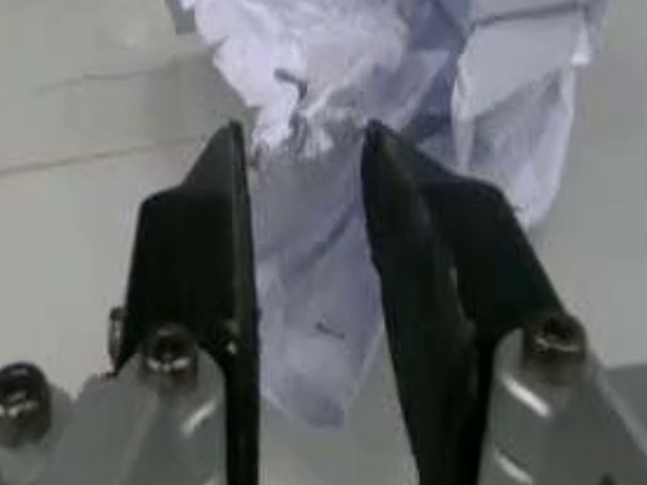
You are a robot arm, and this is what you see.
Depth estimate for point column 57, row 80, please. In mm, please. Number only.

231

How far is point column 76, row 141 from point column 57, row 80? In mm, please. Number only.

33

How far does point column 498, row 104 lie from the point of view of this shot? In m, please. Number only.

0.151

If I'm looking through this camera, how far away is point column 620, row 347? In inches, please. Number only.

5.8

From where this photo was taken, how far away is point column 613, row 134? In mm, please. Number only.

189

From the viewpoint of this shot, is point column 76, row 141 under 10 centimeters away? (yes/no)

no

